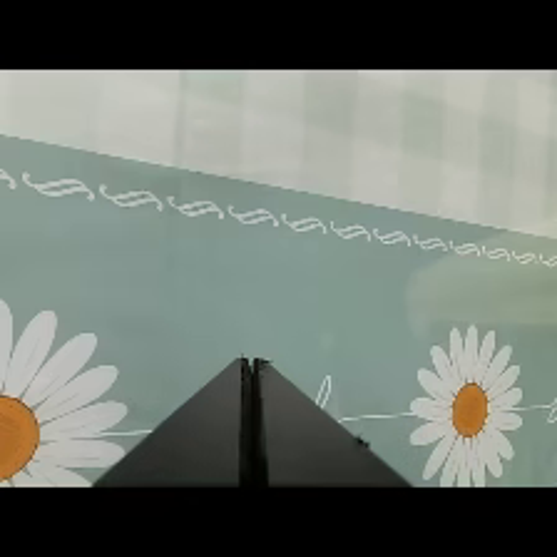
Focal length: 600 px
**Question:** If you stretched a string from the point at (53, 200) straight to the point at (538, 152), how long would it be?
[1] 8.8 in
[2] 22.4 in
[3] 14.0 in
**Answer:** [3]

**Question:** I'd like the distance from the camera to the point at (334, 145).
[1] 27.1 in
[2] 7.0 in
[3] 13.8 in
**Answer:** [3]

**Question:** Estimate how far from the lens the point at (210, 346) is.
[1] 2.7 in
[2] 12.3 in
[3] 5.7 in
**Answer:** [2]

**Question:** Does the camera see the point at (297, 244) at a greater distance than the point at (538, 152)?
[1] Yes
[2] No
**Answer:** [2]

**Question:** Tell me the distance from the camera to the point at (60, 247).
[1] 10.7 in
[2] 6.8 in
**Answer:** [1]

**Question:** Estimate the true distance between the point at (297, 244) and the point at (60, 247).
[1] 5.1 in
[2] 10.9 in
[3] 2.4 in
**Answer:** [1]

